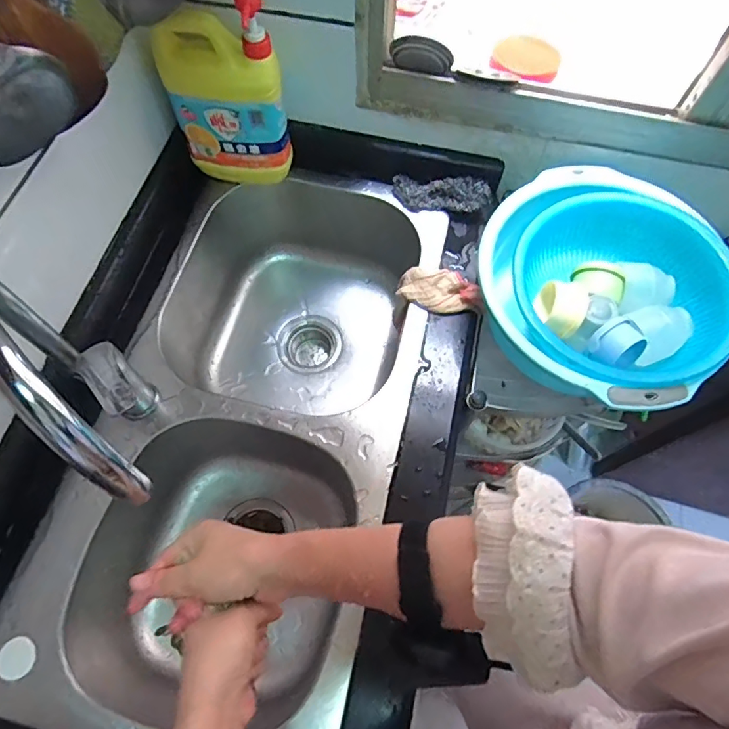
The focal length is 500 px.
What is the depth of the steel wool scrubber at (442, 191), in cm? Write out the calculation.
Edges: (393, 193), (493, 195)
Real size ≈ 14.7 cm
Apparent size = √((493 - 393)² + (195 - 193)²) = 100 px
Depth = focal length × real size / apparent size = 500 × 14.7 / 100 = 73.5 cm
